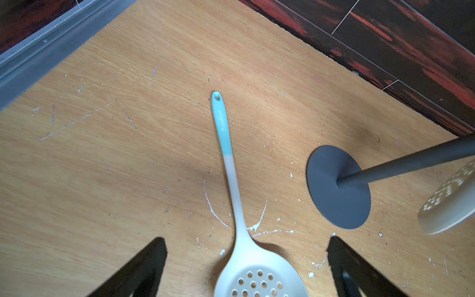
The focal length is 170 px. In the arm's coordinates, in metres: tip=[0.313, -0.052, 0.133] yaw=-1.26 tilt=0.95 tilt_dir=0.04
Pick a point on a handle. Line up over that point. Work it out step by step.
Handle: at (220, 113)
Spot straight below the gripper: (207, 238)
Offset right in the picture ≈ 0.004 m
Offset up in the picture ≈ 0.163 m
Picture right, in the arm's axes = (cos(yaw), sin(yaw)) = (cos(-1.26), sin(-1.26)) = (0.306, -0.952)
Picture up, in the arm's axes = (-sin(yaw), cos(yaw)) = (0.952, 0.306)
Move = offset right × picture right + offset up × picture up = 0.004 × (0.306, -0.952) + 0.163 × (0.952, 0.306) = (0.156, 0.046) m
Target = tip + move = (0.313, -0.052) + (0.156, 0.046) = (0.469, -0.006) m
Length of the move = √(0.156² + 0.046²) = 0.163 m
Lined up already (within 0.02 m)? 0.163 ≥ 0.02, so no
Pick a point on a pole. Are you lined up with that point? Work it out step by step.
Pole: at (394, 167)
Spot straight below the gripper: (207, 238)
Offset right in the picture ≈ 0.220 m
Offset up in the picture ≈ 0.075 m
Picture right, in the arm's axes = (cos(yaw), sin(yaw)) = (cos(-1.26), sin(-1.26)) = (0.306, -0.952)
Picture up, in the arm's axes = (-sin(yaw), cos(yaw)) = (0.952, 0.306)
Move = offset right × picture right + offset up × picture up = 0.220 × (0.306, -0.952) + 0.075 × (0.952, 0.306) = (0.139, -0.186) m
Target = tip + move = (0.313, -0.052) + (0.139, -0.186) = (0.452, -0.238) m
Length of the move = √(0.139² + (-0.186)²) = 0.232 m
Lined up (within 0.02 m)? 0.232 ≥ 0.02, so no
